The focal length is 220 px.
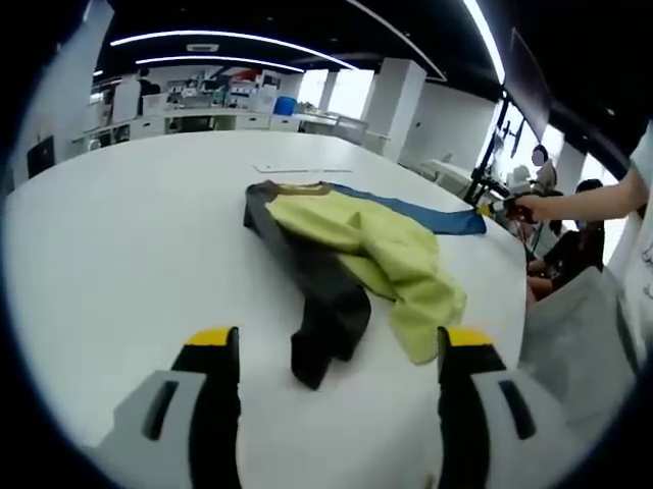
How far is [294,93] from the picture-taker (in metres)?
6.262

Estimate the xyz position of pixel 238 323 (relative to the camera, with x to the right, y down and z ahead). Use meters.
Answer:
(-0.083, 0.073, 0.160)

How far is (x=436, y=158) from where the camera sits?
4616 mm

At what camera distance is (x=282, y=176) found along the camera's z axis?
1.497 ft

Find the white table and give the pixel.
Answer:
[122,245]

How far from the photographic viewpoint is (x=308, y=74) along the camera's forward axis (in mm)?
5820

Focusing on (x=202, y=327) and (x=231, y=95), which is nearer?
(x=202, y=327)

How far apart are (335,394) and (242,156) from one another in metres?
0.585

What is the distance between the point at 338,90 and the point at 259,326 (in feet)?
22.972

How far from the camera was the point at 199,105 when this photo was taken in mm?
2588

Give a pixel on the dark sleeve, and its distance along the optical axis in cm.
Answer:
(321, 326), 14.1 cm

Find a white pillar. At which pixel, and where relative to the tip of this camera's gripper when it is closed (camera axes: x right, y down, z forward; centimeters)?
[393,102], offset (122.7, -294.9, 368.2)

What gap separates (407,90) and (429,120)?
3.848 feet

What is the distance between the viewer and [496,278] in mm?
330

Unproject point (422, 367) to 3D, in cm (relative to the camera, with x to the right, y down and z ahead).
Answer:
(8.2, 12.1, 16.3)

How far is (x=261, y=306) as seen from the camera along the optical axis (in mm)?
182

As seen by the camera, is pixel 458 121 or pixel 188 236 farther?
pixel 458 121

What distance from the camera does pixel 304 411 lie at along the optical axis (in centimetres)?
11.4

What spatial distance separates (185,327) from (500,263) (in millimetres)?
571

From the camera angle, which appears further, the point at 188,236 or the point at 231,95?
the point at 231,95
